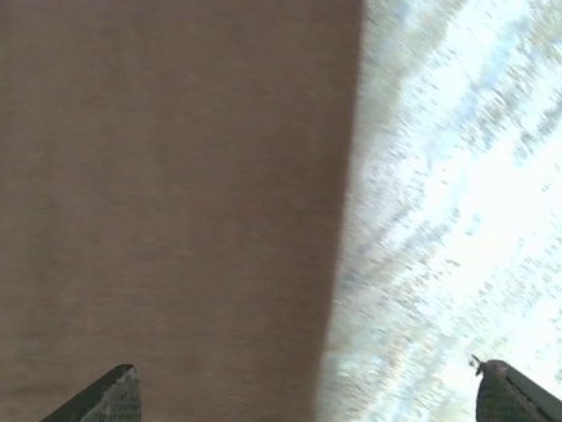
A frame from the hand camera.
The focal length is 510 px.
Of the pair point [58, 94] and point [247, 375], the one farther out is point [58, 94].
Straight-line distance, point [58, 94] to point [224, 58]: 3 inches.
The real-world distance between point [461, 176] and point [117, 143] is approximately 5 inches.
